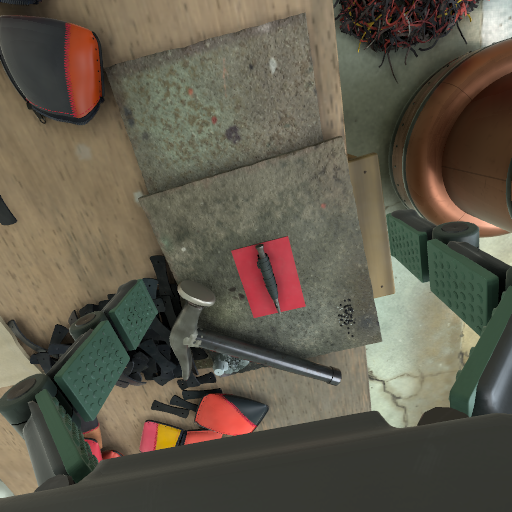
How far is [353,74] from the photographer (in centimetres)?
89.5

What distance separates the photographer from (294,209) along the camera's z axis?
1.123ft

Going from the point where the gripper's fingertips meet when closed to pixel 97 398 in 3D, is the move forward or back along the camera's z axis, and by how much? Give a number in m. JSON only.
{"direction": "back", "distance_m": 0.050}

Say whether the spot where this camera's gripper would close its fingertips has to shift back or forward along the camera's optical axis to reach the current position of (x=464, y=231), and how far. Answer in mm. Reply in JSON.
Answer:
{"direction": "back", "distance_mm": 55}

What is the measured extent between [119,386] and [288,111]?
0.445 metres

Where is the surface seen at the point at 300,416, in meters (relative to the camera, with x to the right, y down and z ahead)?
(0.075, 0.271, 0.508)

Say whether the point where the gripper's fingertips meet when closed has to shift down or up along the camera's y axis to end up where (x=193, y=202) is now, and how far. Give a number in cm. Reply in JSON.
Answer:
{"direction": "up", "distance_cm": 6.6}

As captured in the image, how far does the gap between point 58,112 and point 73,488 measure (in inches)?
13.58

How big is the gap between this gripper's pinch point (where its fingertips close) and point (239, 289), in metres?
0.219

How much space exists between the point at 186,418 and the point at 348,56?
3.309 feet

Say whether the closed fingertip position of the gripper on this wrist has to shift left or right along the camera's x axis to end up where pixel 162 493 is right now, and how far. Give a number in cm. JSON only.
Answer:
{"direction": "left", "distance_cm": 1.7}

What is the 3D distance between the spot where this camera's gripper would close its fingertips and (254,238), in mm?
189

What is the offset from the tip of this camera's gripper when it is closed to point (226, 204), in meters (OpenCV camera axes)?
(-0.037, -0.064, 0.171)

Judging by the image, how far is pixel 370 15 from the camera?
814 millimetres

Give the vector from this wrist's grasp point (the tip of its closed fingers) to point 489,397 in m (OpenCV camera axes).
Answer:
(0.043, 0.022, -0.110)

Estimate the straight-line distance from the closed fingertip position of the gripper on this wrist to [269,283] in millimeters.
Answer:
195

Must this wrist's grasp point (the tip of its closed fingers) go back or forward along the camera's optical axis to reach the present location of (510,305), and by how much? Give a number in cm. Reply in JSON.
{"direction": "back", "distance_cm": 9.3}

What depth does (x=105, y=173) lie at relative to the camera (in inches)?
13.89

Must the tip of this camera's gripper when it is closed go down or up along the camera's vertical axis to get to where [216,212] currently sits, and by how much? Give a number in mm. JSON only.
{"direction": "up", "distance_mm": 56}

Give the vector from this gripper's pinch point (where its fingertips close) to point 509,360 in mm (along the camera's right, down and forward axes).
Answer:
(52, 17, -104)
